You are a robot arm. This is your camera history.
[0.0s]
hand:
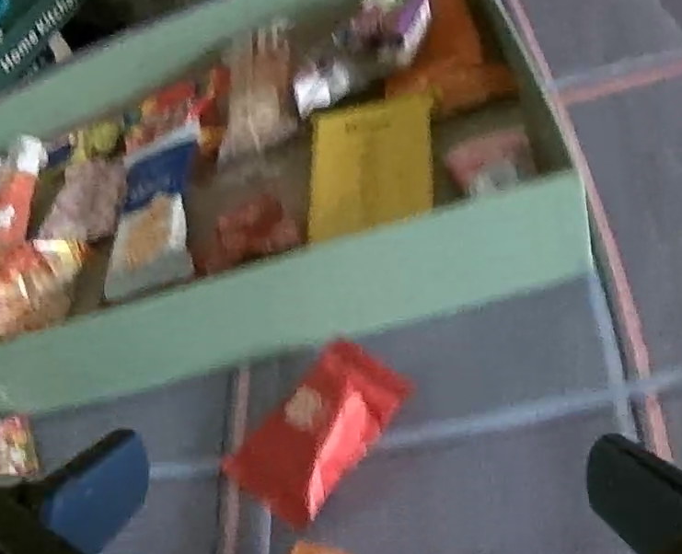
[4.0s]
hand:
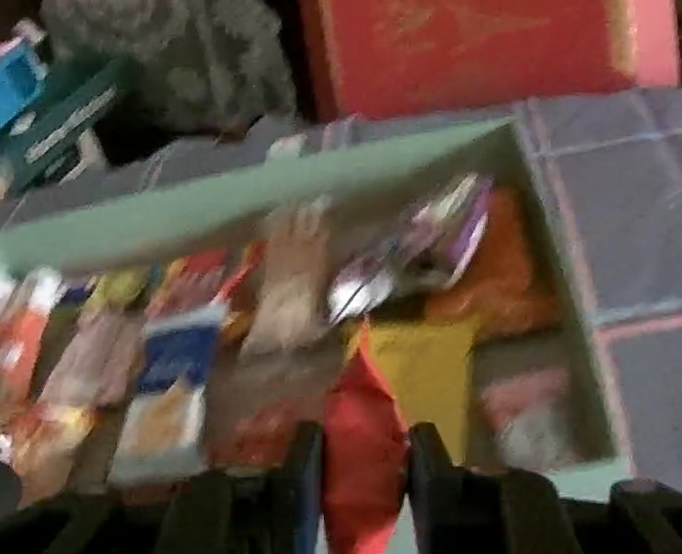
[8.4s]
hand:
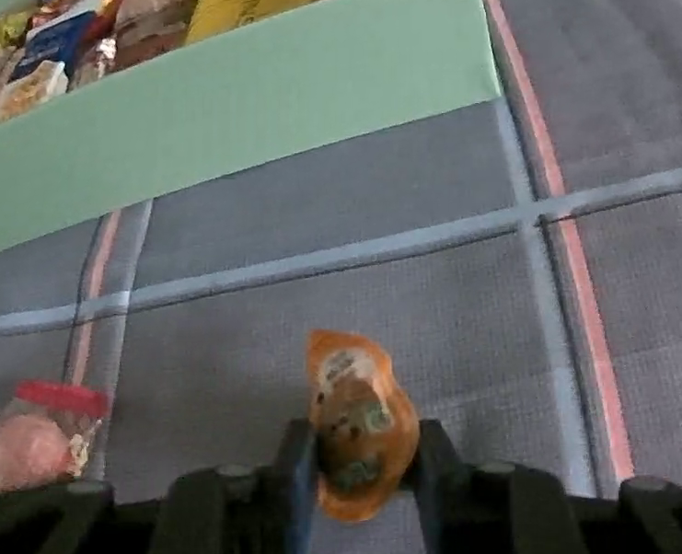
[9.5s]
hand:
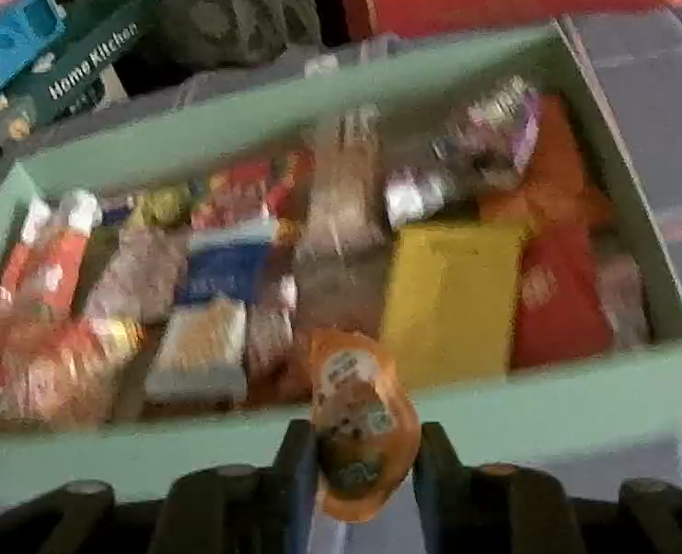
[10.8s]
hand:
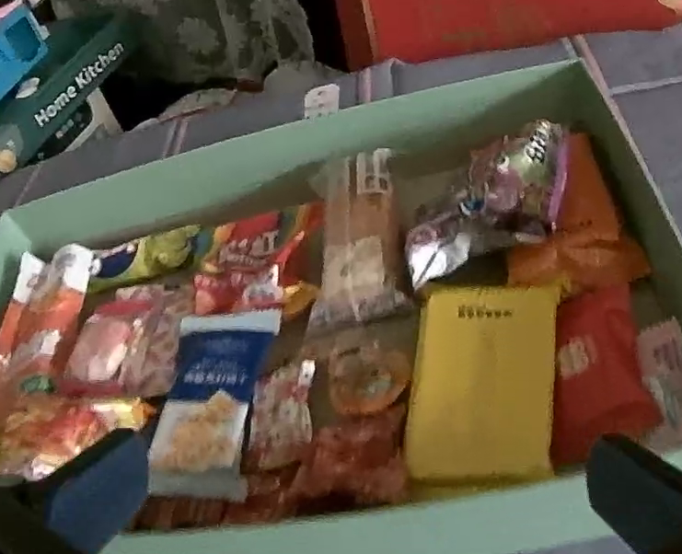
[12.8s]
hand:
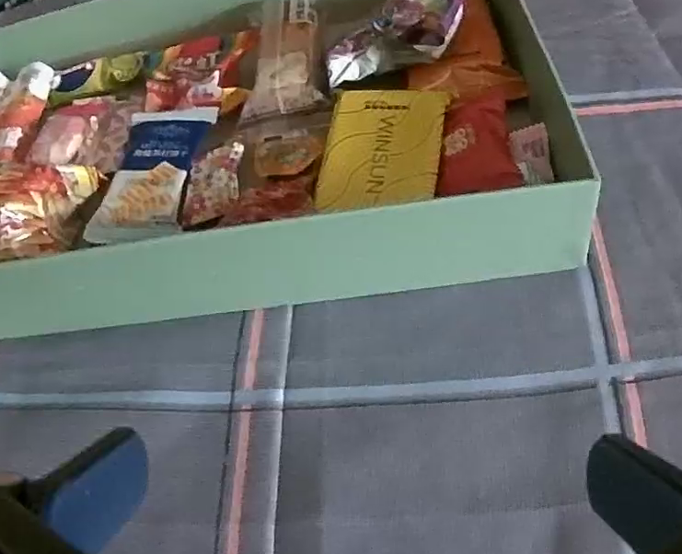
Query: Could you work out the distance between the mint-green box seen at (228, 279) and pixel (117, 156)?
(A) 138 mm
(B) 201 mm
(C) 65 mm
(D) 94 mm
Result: A
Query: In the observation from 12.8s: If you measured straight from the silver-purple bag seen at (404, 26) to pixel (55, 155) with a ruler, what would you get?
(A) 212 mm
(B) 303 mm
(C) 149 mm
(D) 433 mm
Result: A
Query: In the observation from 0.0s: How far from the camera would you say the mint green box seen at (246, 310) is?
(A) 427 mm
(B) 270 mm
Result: B
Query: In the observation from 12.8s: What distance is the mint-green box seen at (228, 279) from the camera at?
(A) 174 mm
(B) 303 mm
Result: B
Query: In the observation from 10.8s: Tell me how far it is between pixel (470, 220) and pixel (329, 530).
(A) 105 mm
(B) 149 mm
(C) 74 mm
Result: B
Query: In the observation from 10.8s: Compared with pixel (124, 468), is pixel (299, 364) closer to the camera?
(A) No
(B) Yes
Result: A
